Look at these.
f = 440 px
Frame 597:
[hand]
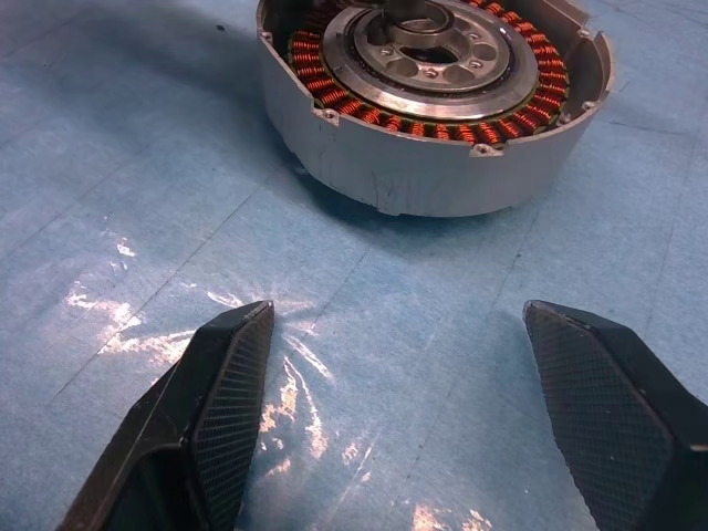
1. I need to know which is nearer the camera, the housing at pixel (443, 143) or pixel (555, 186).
The housing at pixel (443, 143)
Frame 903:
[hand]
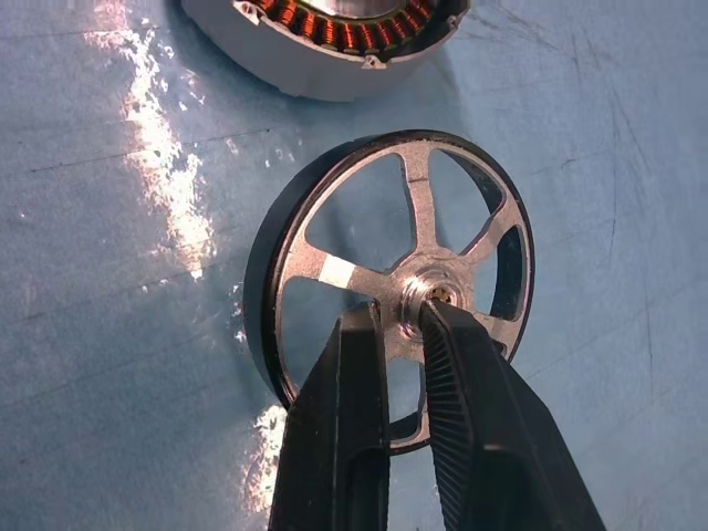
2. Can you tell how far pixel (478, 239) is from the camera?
About 115 millimetres
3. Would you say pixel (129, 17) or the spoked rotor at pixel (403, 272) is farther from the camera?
Pixel (129, 17)
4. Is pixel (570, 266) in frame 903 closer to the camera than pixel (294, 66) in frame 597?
No
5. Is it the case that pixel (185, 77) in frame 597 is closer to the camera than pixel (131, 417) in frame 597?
No
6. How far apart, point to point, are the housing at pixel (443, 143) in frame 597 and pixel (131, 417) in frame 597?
About 80 millimetres
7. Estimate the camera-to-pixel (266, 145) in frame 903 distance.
About 141 millimetres
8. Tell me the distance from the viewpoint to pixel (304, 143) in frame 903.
About 146 millimetres
